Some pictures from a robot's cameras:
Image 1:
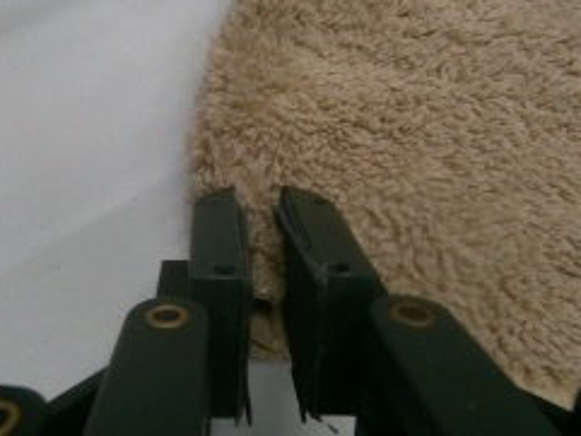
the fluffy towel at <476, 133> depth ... 0.11 metres
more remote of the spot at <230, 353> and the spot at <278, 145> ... the spot at <278, 145>
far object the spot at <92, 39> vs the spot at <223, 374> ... the spot at <92, 39>
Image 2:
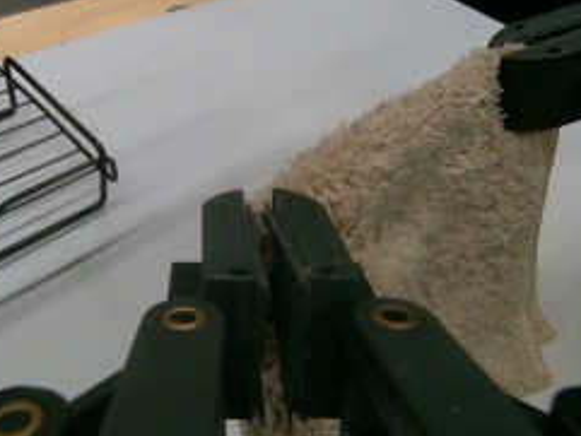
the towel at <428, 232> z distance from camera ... 0.14 metres
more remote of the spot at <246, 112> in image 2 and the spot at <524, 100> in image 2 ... the spot at <246, 112> in image 2
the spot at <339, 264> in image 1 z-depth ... 0.08 metres
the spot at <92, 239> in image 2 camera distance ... 0.27 metres
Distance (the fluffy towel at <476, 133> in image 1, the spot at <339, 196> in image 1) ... 0.03 metres
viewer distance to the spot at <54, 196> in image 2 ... 0.29 metres
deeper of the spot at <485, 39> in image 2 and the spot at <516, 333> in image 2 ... the spot at <485, 39> in image 2
